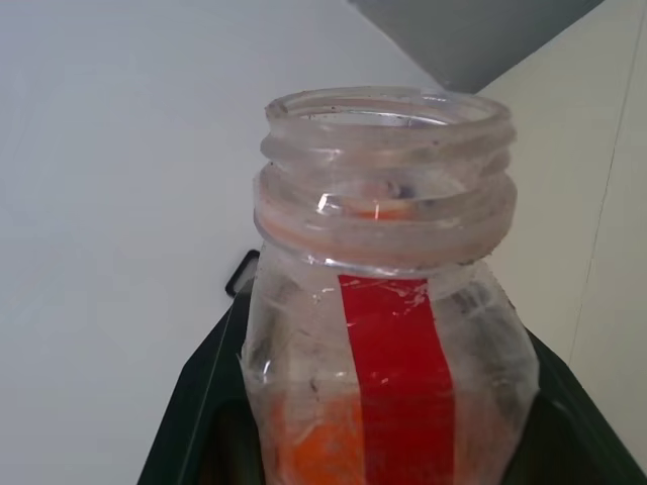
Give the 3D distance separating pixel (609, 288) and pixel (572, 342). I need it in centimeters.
Roughly 4.6 cm
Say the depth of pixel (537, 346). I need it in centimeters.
Roughly 7.5 cm
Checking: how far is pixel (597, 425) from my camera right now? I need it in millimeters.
Roughly 64 mm
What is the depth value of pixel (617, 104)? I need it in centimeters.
Roughly 38.5 cm
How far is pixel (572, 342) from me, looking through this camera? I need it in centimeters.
Roughly 27.8 cm
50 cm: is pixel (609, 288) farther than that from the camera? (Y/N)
N
